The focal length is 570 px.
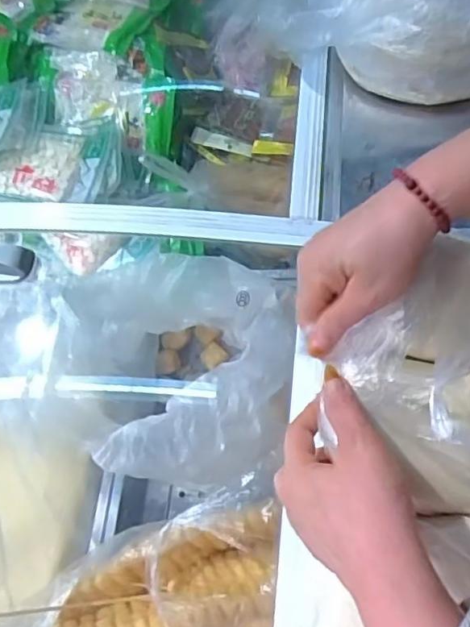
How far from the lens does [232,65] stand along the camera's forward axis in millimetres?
940

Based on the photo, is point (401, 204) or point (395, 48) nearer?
point (401, 204)

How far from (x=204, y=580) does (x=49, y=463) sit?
0.683 feet

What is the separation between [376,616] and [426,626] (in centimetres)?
2.9

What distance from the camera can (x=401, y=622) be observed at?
10.46 inches

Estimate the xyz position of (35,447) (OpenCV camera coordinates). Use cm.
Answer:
(-19.9, 13.6, 63.4)

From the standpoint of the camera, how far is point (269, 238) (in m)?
0.554

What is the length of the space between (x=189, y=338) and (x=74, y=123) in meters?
0.349

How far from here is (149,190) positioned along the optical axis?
817 mm

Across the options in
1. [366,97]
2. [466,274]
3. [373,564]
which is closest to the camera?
[373,564]

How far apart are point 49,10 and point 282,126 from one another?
15.86 inches

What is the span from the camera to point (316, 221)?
1.839 feet

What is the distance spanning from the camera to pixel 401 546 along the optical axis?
0.944 feet

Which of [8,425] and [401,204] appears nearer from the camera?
[401,204]

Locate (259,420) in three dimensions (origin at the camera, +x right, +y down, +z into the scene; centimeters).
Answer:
(3.2, 11.9, 65.1)

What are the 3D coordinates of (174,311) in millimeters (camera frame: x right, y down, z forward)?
(-69, -5, 722)

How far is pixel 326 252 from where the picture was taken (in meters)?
0.367

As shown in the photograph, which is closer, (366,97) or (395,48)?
(395,48)

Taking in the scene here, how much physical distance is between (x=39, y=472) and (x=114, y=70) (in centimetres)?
57.0

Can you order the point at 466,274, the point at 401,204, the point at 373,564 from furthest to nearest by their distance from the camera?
the point at 466,274
the point at 401,204
the point at 373,564

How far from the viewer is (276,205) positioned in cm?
79.0

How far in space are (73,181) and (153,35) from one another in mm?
276

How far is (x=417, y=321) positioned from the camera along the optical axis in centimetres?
37.2
